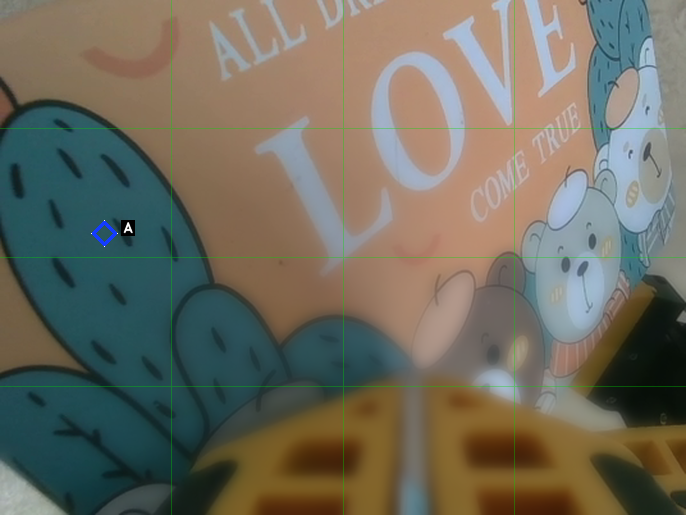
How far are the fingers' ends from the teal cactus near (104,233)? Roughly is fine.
6 centimetres.
